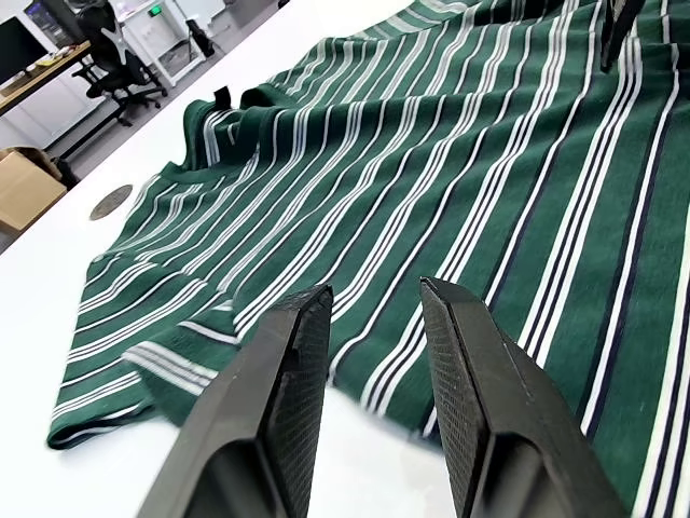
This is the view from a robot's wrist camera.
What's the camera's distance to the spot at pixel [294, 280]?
I'd say 21.4cm.
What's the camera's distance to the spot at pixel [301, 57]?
I'd say 45.6cm.
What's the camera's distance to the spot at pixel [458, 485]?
I'd say 6.5cm.
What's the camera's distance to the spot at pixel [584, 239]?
I'd say 15.7cm.
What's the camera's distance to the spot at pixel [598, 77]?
I'd say 22.0cm.
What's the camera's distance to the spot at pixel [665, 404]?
I'd say 10.9cm.
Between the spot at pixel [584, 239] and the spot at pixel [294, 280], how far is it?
Estimated: 16.1cm.
